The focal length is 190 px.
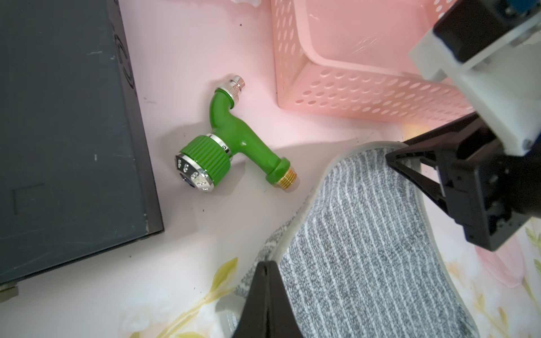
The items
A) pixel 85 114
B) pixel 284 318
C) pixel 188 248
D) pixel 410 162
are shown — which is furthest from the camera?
pixel 410 162

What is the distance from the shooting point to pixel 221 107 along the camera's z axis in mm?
171

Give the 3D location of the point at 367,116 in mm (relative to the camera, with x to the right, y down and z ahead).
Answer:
(124, -56, 235)

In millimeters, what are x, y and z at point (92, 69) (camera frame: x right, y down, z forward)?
(-116, -60, 126)

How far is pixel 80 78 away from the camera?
0.123 metres

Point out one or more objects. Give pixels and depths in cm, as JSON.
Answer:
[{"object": "dishcloth", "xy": [366, 248], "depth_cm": 19.2}, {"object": "green tap fitting", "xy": [230, 140], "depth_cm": 16.2}]

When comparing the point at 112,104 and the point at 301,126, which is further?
the point at 301,126

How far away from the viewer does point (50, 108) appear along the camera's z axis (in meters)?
0.115

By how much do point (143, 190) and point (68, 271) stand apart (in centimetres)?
8.4

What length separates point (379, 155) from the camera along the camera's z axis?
0.207 m

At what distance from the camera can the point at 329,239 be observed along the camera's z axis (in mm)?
185

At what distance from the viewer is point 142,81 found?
17.5cm

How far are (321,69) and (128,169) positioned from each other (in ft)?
0.495

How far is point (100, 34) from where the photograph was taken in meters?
0.132

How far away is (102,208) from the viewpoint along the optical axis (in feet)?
0.366

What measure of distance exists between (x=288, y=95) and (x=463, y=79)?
0.122m

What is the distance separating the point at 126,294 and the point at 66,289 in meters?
0.037

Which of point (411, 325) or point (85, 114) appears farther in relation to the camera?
point (411, 325)
